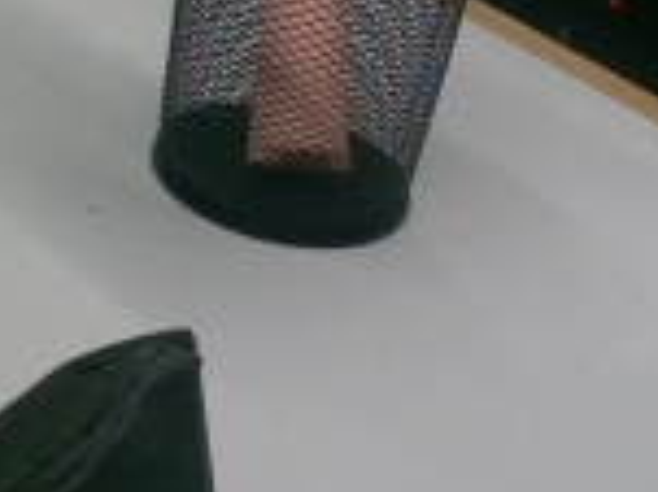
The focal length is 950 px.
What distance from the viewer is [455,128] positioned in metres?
0.398

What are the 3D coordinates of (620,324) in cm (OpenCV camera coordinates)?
(9.5, 2.5, 29.8)

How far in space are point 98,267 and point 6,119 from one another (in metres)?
0.080

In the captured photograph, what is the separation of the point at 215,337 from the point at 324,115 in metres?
0.071

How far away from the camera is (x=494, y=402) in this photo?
0.253 meters

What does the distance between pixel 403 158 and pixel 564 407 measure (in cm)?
9.4

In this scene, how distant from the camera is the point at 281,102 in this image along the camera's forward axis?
277mm

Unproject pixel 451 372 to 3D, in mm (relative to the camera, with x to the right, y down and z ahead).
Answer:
(34, 35, 260)

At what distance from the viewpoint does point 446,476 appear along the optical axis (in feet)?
0.739

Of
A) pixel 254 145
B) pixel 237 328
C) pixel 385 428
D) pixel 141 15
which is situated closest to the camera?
pixel 385 428

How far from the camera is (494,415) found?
0.248 metres

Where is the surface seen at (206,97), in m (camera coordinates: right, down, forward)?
(-0.032, -0.041, 0.286)

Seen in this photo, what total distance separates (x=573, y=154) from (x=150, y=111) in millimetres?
174

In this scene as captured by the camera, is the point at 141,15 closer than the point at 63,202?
No

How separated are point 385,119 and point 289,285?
56mm

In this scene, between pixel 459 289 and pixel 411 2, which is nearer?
pixel 411 2

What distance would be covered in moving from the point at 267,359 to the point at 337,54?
0.278ft

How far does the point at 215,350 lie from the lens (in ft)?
0.819

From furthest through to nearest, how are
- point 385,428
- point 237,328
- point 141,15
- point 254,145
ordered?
point 141,15 > point 254,145 > point 237,328 > point 385,428

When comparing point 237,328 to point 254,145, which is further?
point 254,145

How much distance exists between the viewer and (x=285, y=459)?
0.729 ft

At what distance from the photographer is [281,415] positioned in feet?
0.769

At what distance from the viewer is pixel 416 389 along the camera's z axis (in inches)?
9.91
